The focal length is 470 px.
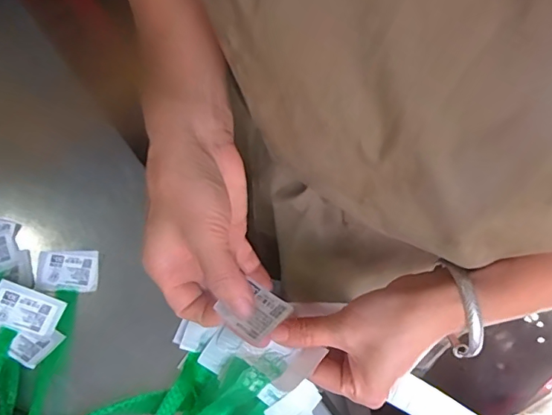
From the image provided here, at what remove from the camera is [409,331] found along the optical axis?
0.281 meters

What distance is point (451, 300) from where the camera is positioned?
0.911 ft

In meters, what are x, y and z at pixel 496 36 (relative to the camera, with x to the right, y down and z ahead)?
(0.086, -0.066, 0.183)

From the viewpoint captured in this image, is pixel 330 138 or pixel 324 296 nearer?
pixel 330 138

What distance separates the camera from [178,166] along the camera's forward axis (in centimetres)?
27.0

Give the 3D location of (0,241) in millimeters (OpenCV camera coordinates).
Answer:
(-275, 37, 498)

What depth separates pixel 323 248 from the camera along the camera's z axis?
391mm

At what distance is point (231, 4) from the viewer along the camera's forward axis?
0.240 m

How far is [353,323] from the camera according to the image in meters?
0.288

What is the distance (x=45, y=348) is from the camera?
449 millimetres

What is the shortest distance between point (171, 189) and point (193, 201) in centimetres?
1.3

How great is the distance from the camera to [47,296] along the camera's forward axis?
0.469 meters

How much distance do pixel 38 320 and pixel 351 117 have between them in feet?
1.231

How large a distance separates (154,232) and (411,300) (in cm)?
15.9

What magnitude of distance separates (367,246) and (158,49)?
0.199 m

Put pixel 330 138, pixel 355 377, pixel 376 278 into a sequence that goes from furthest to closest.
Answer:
pixel 376 278 → pixel 355 377 → pixel 330 138

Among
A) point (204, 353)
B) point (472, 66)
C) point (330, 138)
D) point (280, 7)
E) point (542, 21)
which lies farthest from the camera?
point (204, 353)

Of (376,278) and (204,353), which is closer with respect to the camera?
(376,278)

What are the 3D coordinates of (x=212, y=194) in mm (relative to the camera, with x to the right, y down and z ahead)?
(-35, -6, 274)

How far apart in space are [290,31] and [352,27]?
0.030 m

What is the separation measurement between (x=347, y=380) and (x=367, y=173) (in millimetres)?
137

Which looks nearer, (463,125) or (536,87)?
(536,87)

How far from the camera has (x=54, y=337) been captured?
0.456 metres
